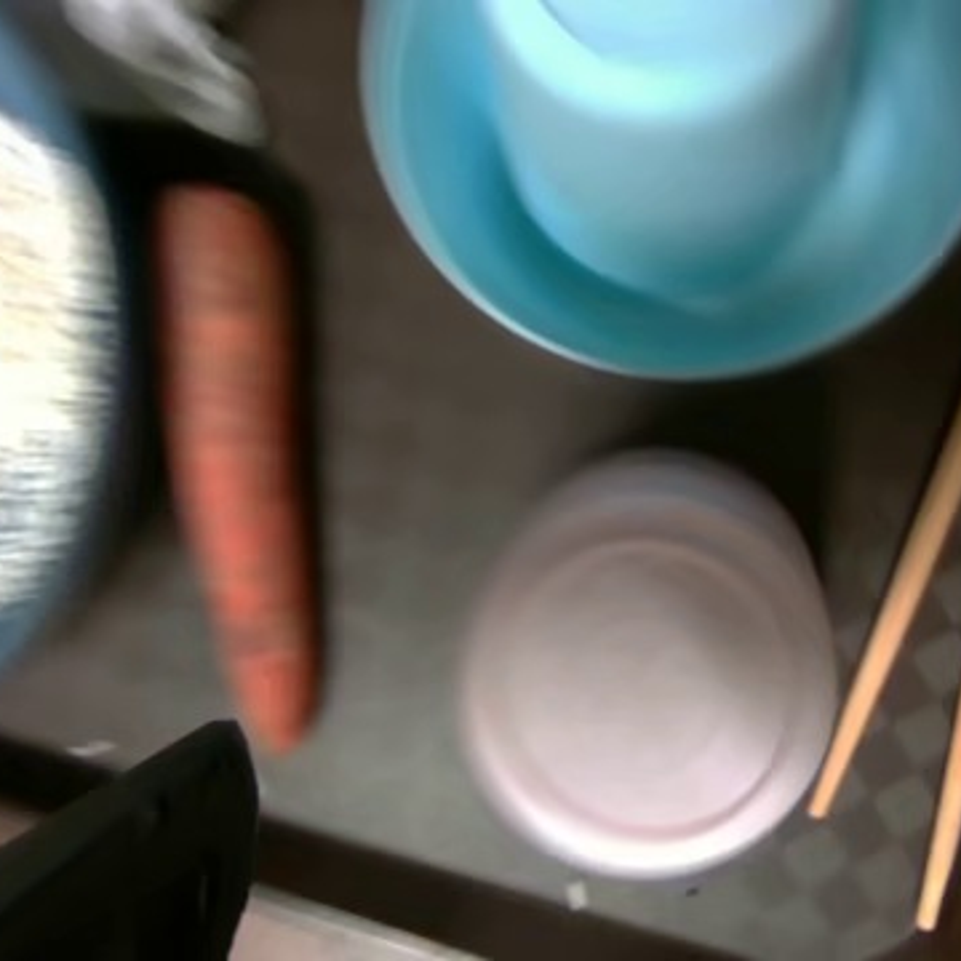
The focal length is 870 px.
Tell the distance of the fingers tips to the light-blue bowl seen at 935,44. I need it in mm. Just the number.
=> 149
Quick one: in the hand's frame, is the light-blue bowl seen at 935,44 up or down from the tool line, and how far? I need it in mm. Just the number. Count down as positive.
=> -78
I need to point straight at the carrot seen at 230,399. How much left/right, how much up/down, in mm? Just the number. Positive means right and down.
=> -81, -7
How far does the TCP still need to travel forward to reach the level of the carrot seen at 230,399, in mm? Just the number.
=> 110
